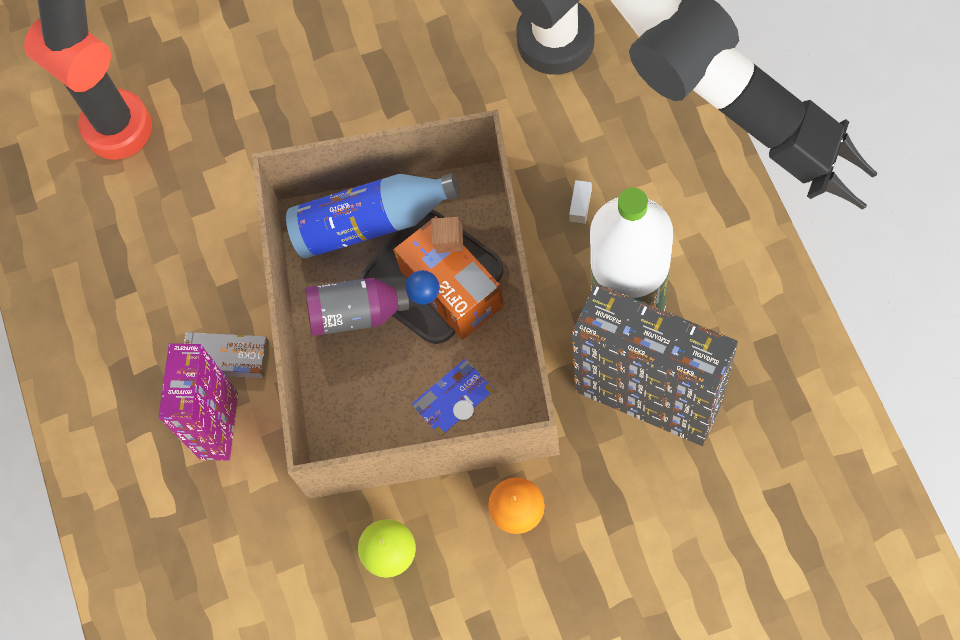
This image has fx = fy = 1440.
distance camera to the bottle at (352, 305)	5.6 feet
nearer the camera, the box at (198, 402) or point (959, 63)	The box at (198, 402)
lens-to-cube at (447, 235) distance	5.5 feet
